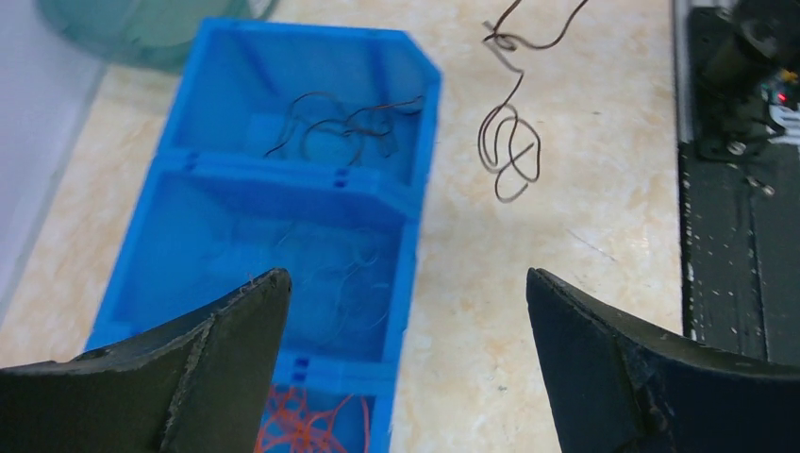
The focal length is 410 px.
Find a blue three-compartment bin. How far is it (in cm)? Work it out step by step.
Position in the image: (287, 179)
Edges: (154, 158), (414, 251)
Apparent size = √((414 − 154)² + (251 − 158)²) = 276 px
Real size ≈ 24.2 cm
Distance from the camera = focal length × real size ÷ apparent size = 410 × 24.2 ÷ 276 = 35.9 cm
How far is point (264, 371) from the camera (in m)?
0.122
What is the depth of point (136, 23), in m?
0.542
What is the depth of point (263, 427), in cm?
38.4
